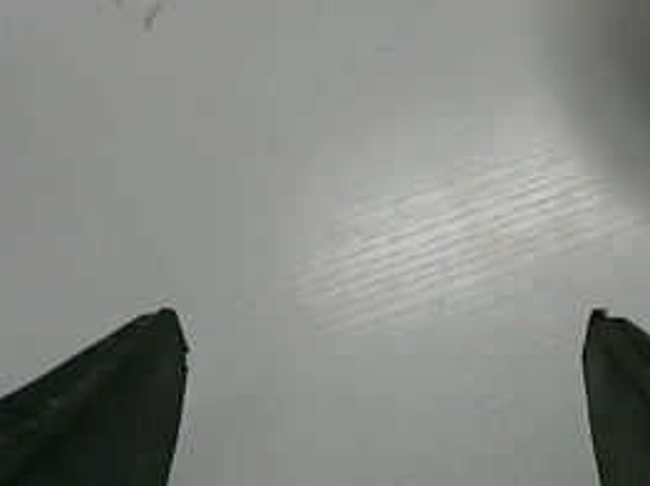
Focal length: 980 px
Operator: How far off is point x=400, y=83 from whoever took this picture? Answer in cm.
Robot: 39.3 cm
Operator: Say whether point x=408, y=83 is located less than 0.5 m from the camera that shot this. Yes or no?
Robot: Yes
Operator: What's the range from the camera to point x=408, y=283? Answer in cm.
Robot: 38.5 cm
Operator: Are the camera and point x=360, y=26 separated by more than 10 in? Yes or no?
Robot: Yes
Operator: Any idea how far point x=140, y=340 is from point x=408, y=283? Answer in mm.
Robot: 257 mm
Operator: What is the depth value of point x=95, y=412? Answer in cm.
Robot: 11.4 cm
